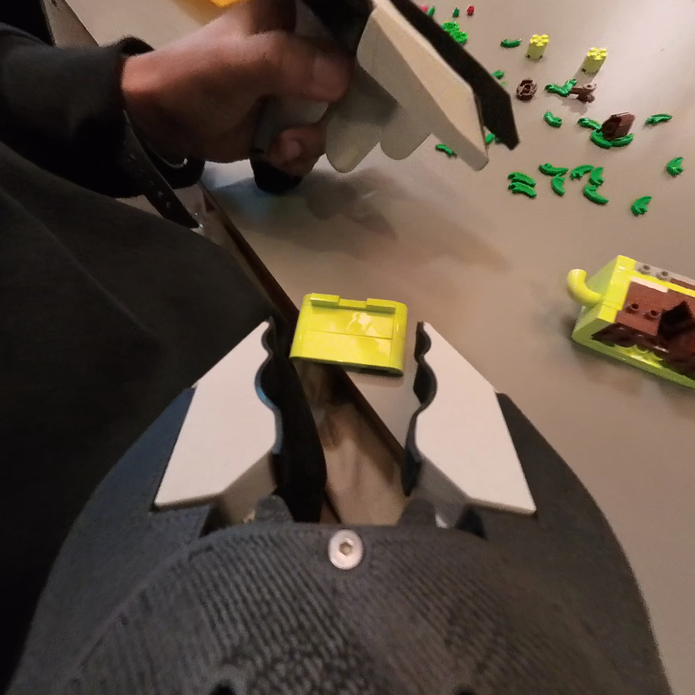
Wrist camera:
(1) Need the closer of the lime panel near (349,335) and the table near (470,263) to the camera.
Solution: the lime panel
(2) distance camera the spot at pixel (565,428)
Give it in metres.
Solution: approx. 0.145 m
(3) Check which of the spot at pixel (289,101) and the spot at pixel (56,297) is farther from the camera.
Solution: the spot at pixel (289,101)
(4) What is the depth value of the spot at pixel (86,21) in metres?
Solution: approx. 0.348 m
